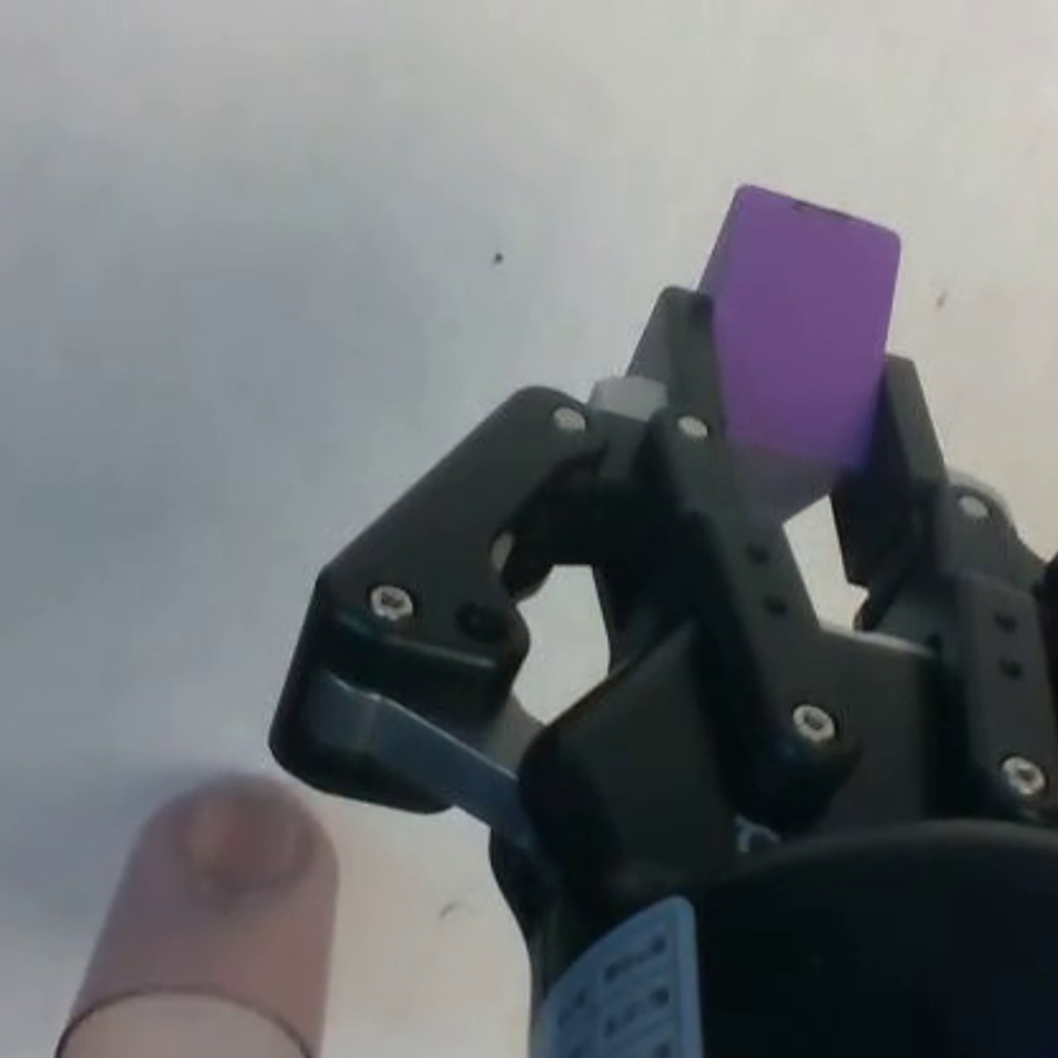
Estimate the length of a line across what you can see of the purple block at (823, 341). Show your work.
Real size: about 2.4 cm
Opposite edges: (716, 321), (883, 353)
Size in pixels = sqrt((883 - 716)^2 + (353 - 321)^2) = 170 px
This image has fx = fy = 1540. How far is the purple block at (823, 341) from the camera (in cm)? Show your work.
Distance = focal length * real size / size in pixels = 1540 * 2.4 / 170 = 21.7 cm
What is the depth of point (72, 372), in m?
0.407
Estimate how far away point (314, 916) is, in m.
0.458
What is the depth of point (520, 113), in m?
0.372
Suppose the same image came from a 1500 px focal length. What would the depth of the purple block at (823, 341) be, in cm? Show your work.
Distance = focal length * real size / size in pixels = 1500 * 2.4 / 170 = 21.2 cm
